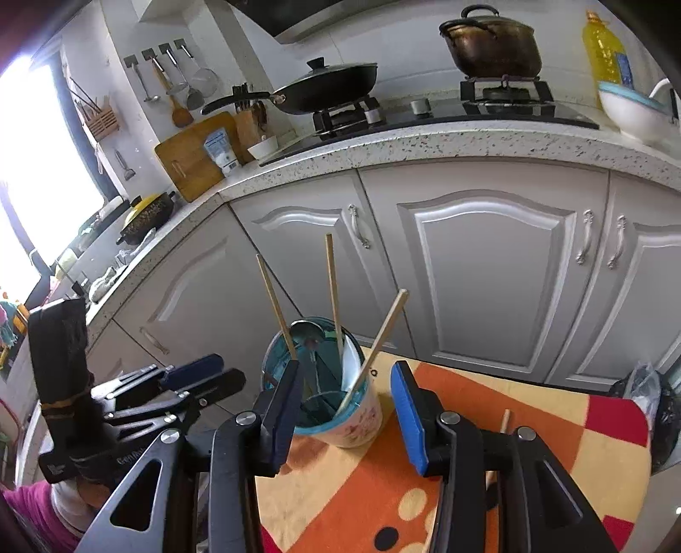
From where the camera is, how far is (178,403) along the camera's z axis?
12.6 cm

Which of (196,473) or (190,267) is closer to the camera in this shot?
(196,473)

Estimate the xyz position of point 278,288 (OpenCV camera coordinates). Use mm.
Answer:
(-228, -50, 907)

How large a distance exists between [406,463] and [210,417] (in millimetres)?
710

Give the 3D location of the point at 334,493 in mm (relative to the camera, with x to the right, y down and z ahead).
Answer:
(-10, 241, 267)

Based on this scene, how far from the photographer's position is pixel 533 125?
0.233 metres

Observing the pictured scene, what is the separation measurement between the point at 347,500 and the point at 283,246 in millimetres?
646

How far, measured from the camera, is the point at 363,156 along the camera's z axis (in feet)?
1.248

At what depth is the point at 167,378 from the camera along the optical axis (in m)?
0.171

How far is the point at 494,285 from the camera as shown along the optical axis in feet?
1.552

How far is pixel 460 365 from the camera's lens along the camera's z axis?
745 mm

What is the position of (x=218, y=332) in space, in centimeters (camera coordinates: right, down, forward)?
(-37.9, 9.3, 73.1)

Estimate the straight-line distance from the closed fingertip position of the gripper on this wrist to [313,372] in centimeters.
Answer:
18.6

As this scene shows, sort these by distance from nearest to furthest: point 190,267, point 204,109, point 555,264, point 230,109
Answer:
1. point 555,264
2. point 204,109
3. point 190,267
4. point 230,109

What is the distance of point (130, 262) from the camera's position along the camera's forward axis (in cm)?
56.6

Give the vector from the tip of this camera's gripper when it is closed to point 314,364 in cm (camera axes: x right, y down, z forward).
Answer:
(-3.5, 3.8, 17.7)

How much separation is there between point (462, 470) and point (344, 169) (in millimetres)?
482

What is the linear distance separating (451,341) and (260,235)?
2.079 feet

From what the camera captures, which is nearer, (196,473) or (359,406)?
(196,473)

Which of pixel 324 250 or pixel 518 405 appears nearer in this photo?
pixel 518 405

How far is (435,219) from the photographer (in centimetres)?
43.6

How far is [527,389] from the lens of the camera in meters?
0.264

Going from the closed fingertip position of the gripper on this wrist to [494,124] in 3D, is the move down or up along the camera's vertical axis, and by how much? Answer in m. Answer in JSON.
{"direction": "up", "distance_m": 0.290}

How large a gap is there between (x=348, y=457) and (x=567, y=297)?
0.497 meters

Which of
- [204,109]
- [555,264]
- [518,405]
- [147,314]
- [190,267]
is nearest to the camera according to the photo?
[518,405]

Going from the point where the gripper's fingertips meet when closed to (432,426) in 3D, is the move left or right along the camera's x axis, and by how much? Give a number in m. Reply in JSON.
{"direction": "right", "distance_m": 0.029}

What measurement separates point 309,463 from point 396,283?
0.446 m
